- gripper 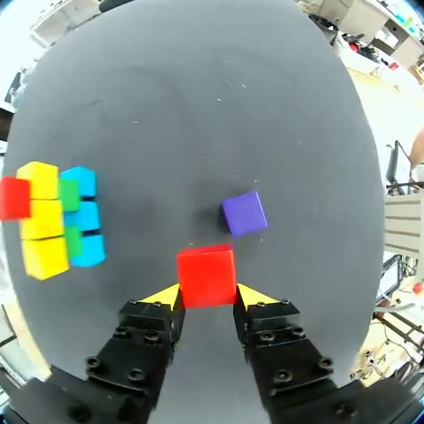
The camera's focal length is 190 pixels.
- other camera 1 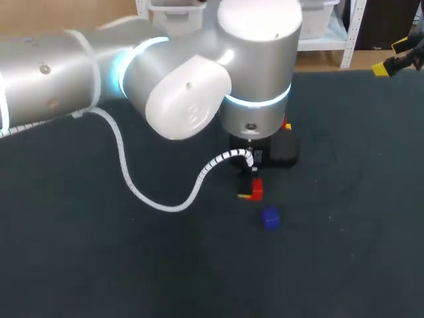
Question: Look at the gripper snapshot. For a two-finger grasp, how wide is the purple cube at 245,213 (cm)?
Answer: Around 3.1 cm.

